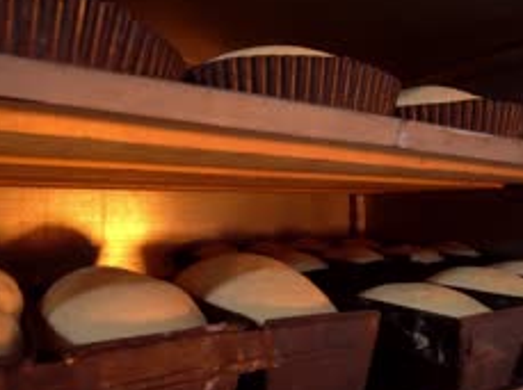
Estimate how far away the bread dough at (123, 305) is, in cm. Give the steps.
Endpoints: (42, 315), (188, 294)
Physical size ≈ 16.0 cm
Size in the image = √((188 − 42)² + (315 − 294)²) = 148 px
Focal length ≈ 500 px
Distance from the camera = focal length × physical size / size in the image = 500 × 16.0 / 148 = 54.1 cm
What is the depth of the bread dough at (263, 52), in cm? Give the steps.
Endpoints: (207, 59), (333, 55)
Physical size ≈ 13.5 cm
Size in the image = √((333 − 207)² + (59 − 55)²) = 126 px
Distance from the camera = focal length × physical size / size in the image = 500 × 13.5 / 126 = 53.6 cm
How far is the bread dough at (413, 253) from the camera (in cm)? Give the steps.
Endpoints: (382, 250), (444, 257)
Physical size ≈ 14.2 cm
Size in the image = √((444 − 382)² + (257 − 250)²) = 62 px
Distance from the camera = focal length × physical size / size in the image = 500 × 14.2 / 62 = 114.5 cm
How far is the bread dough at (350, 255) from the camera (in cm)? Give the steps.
Endpoints: (323, 255), (383, 255)
Physical size ≈ 12.9 cm
Size in the image = 383 − 323 = 60 px
Distance from the camera = focal length × physical size / size in the image = 500 × 12.9 / 60 = 107.5 cm
